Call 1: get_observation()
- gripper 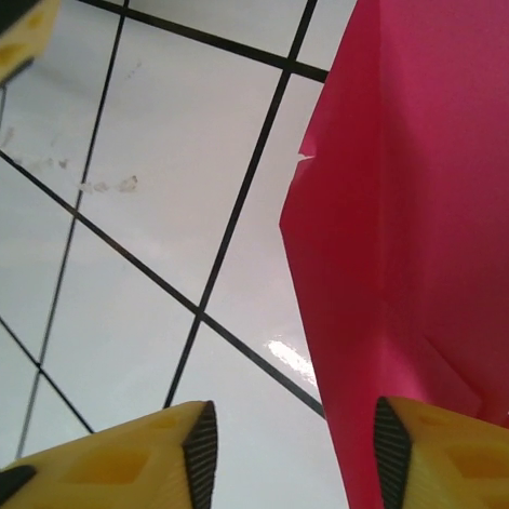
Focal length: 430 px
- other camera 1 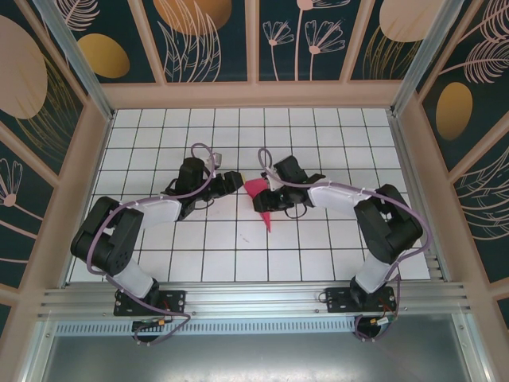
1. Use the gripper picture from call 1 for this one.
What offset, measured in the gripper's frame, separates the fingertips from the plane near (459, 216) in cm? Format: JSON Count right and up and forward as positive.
{"right_cm": 4.5, "up_cm": 3.2, "forward_cm": 4.1}
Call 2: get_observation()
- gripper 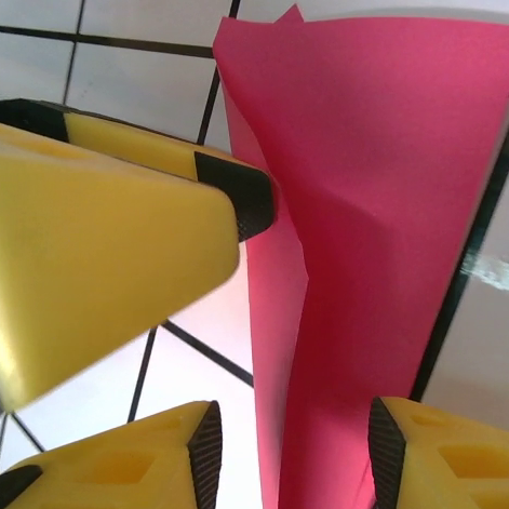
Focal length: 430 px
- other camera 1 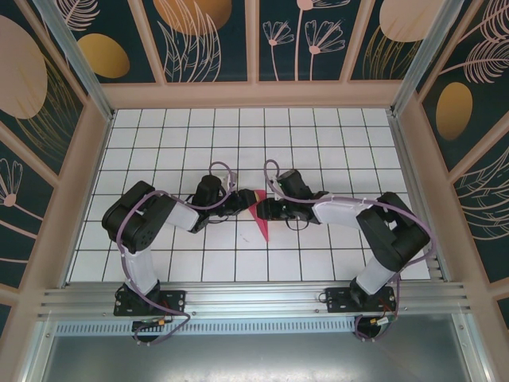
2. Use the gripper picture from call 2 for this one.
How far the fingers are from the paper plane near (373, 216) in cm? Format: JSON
{"estimate_cm": 5.5}
